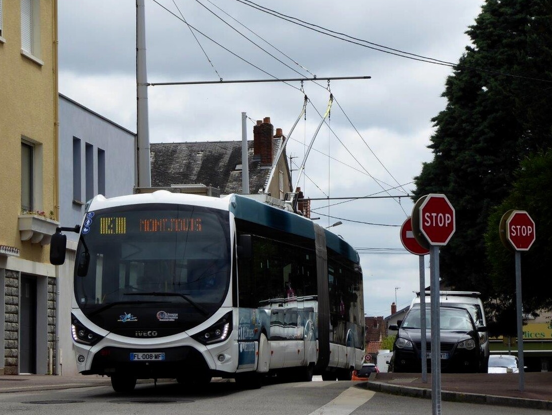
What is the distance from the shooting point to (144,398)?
1485cm

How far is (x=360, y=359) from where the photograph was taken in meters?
26.5

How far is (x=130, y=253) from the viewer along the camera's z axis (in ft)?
50.5

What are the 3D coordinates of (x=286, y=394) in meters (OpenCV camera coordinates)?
(0.14, 2.55, 15.28)

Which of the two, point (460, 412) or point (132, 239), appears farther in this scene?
point (132, 239)

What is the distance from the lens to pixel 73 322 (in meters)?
15.4

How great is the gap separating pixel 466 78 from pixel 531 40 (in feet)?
14.2

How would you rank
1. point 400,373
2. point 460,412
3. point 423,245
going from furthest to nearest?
point 400,373
point 460,412
point 423,245

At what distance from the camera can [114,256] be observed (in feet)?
50.6

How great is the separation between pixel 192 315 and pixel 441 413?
443 centimetres

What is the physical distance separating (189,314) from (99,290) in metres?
1.31

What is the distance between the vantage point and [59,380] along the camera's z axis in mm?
21520

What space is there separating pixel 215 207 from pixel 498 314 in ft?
78.7

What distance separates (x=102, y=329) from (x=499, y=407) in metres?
5.34

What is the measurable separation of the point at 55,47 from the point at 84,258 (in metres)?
13.1

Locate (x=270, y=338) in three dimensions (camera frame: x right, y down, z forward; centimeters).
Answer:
(-8, 204, 1748)

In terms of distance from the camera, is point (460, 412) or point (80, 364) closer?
point (460, 412)

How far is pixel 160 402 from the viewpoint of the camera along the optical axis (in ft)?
45.9

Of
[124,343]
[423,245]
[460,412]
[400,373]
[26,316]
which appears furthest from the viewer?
[26,316]

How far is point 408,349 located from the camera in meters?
22.2

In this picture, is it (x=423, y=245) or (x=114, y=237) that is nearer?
(x=423, y=245)

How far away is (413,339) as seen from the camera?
22318mm

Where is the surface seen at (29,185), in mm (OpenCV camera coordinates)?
(-5739, -519, 26139)
